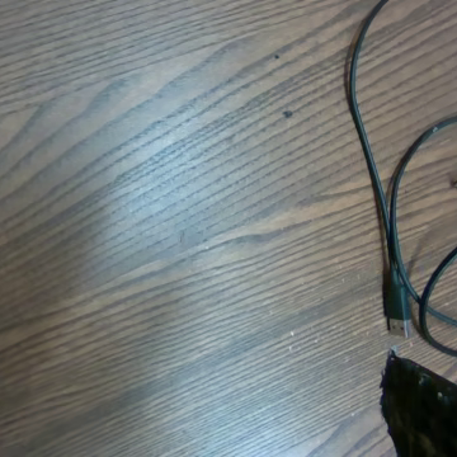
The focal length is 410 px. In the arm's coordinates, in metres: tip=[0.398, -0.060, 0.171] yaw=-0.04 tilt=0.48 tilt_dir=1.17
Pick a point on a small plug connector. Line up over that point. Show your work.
Small plug connector: at (395, 293)
Spot straight below the gripper: (138, 279)
Offset right in the image ≈ 0.186 m
Offset up in the image ≈ -0.013 m
Image right, in the arm's axes = (cos(yaw), sin(yaw)) = (cos(-0.04), sin(-0.04)) = (0.999, -0.040)
Image up, in the arm's axes = (-sin(yaw), cos(yaw)) = (0.040, 0.999)
Move = offset right × image right + offset up × image up = 0.186 × (0.999, -0.040) + (-0.013) × (0.040, 0.999) = (0.185, -0.020) m
Goal = tip + move = (0.398, -0.060) + (0.185, -0.020) = (0.583, -0.080) m
Length of the move = √(0.185² + (-0.020)²) = 0.186 m
Lined up already (within 0.02 m)? 0.186 ≥ 0.02, so no
